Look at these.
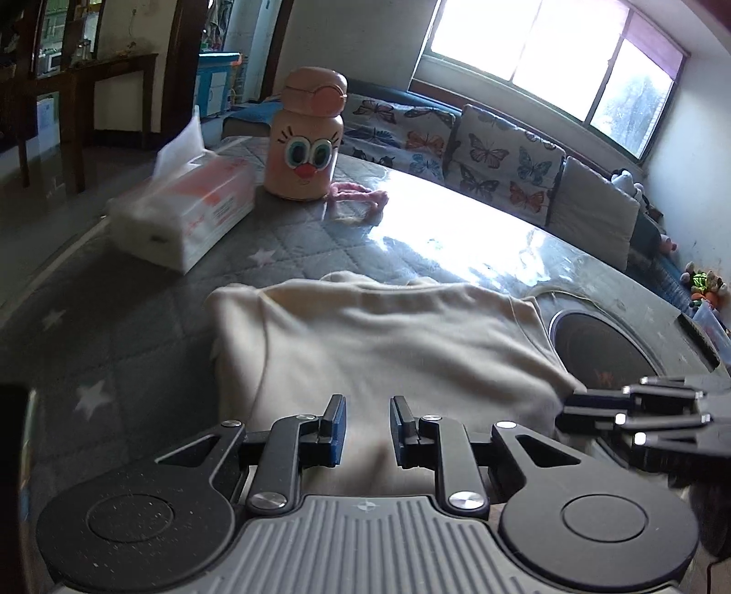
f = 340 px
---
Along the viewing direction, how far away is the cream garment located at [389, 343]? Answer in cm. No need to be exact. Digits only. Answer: 22
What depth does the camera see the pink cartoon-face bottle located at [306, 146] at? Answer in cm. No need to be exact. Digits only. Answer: 32
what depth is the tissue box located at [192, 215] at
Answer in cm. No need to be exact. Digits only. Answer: 22
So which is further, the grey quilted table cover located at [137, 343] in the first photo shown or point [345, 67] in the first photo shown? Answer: point [345, 67] in the first photo shown
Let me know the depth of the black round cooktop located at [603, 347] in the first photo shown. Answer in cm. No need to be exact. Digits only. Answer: 35
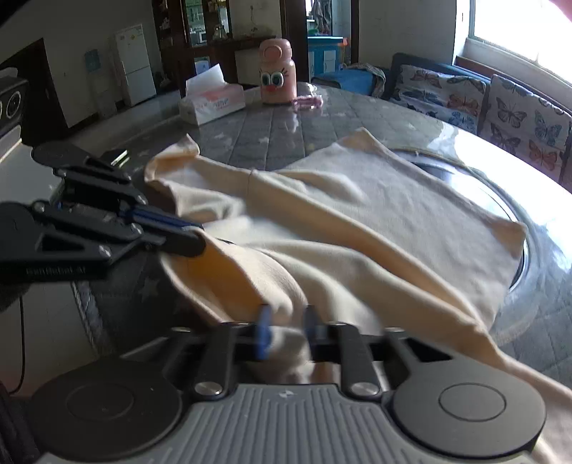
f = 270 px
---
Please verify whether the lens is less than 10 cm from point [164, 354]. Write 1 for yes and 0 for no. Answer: 1
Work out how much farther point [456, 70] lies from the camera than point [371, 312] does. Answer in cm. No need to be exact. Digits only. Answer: 104
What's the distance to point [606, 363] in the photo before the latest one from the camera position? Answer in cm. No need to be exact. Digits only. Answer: 33
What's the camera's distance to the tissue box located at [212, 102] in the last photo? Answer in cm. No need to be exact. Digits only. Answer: 48
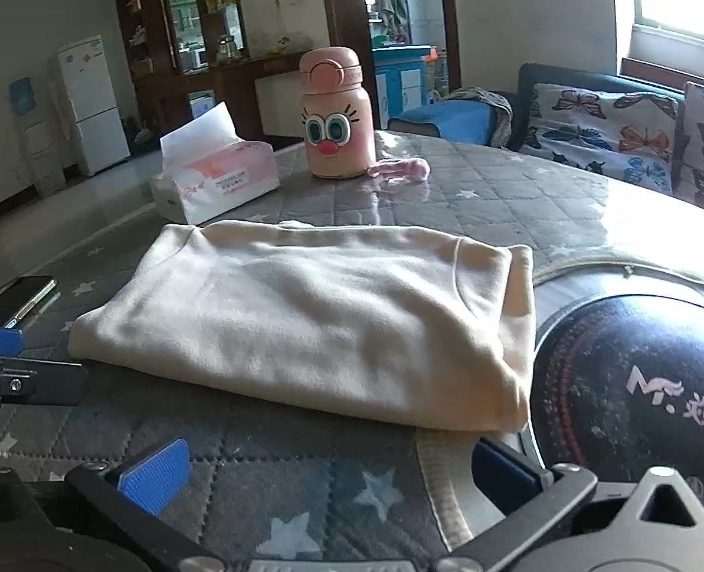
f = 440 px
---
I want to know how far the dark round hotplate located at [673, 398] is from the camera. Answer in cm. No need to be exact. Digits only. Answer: 19
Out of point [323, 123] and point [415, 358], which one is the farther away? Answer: point [323, 123]
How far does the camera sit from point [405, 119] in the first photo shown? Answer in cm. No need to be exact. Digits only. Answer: 150
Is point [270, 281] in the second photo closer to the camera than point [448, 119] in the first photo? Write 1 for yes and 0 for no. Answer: 1
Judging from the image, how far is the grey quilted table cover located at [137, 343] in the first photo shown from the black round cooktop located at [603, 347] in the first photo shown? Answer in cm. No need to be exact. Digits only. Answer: 47
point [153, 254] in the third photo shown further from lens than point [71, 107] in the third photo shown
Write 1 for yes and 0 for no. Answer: 0
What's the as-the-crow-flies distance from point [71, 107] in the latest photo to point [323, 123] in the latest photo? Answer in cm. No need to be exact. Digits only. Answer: 448
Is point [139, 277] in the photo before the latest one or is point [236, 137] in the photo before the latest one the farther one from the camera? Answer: point [236, 137] in the photo before the latest one
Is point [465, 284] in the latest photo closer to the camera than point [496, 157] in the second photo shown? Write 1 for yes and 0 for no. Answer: 1
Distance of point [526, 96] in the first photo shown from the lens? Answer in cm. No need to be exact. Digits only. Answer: 192
